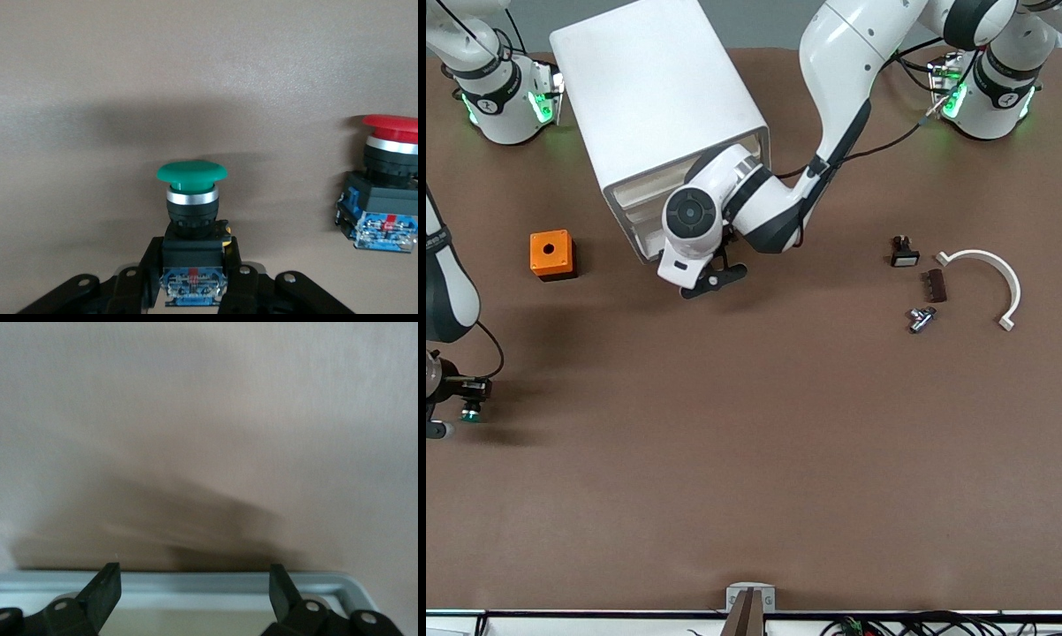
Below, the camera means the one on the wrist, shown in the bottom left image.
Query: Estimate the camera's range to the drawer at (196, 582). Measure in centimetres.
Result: 18 centimetres
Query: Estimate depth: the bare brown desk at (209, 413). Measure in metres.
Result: 0.14 metres
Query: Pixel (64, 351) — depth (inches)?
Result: 5 inches
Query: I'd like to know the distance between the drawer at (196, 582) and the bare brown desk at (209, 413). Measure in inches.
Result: 5 inches
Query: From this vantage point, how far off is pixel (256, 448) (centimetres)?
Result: 14 centimetres
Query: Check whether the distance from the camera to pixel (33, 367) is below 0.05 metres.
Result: no
